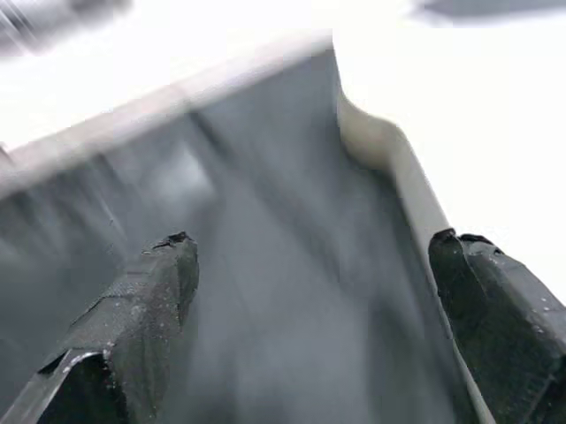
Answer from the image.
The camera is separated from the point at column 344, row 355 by 0.15 m.
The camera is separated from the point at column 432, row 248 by 0.10 m.
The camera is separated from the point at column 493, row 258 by 0.08 m.
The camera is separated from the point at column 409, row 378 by 0.14 m.
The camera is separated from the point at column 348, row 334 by 0.15 m.
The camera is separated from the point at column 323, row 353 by 0.15 m.
